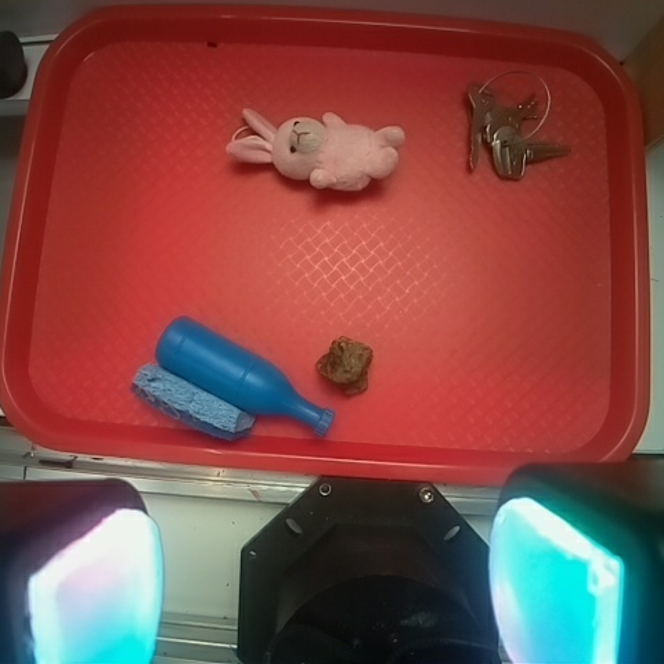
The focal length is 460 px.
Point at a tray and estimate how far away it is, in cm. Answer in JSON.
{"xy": [500, 361], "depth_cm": 29.1}
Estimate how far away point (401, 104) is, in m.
0.306
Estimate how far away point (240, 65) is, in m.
0.310
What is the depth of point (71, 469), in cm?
28.8
